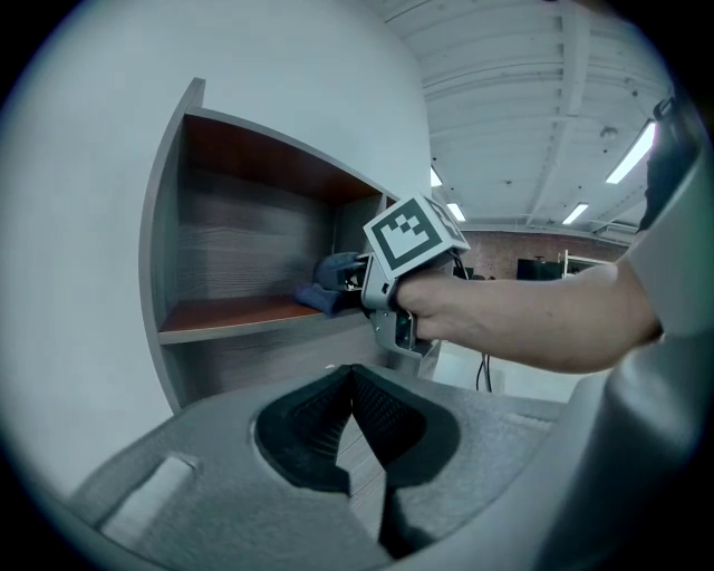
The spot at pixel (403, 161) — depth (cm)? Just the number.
59.1
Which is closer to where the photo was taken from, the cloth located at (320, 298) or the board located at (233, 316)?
board
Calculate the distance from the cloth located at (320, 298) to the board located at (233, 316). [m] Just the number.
0.116
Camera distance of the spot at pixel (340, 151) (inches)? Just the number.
14.6
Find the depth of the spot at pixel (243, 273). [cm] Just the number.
25.9
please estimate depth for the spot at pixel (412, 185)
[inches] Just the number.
26.0
